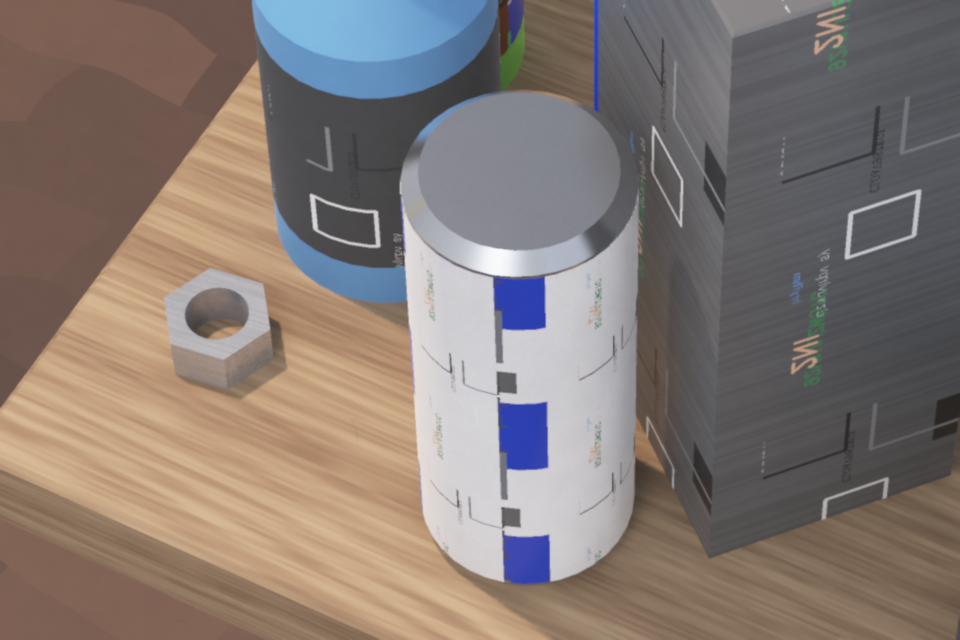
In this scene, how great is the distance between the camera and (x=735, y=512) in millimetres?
917

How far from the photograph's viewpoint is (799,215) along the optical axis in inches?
32.65

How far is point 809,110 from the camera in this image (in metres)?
0.80

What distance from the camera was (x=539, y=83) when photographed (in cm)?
102.3

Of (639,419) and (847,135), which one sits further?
(639,419)

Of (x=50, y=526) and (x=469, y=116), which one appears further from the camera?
(x=50, y=526)

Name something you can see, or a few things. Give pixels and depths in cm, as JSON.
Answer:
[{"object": "can", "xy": [523, 332], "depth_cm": 83.8}]

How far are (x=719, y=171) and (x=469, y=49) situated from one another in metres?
0.12

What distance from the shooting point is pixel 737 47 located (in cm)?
77.4

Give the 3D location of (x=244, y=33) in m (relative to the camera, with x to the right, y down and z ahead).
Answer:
(-0.124, -0.151, 1.982)

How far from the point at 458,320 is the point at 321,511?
0.12 metres

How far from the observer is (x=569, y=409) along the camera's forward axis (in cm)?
86.6

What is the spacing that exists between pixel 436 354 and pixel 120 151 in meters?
1.09

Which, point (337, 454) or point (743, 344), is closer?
point (743, 344)

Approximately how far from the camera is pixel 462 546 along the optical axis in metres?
0.92

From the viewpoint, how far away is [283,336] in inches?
38.36

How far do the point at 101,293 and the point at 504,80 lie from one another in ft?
0.41

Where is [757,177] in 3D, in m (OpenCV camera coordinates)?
(0.060, -0.031, 0.812)
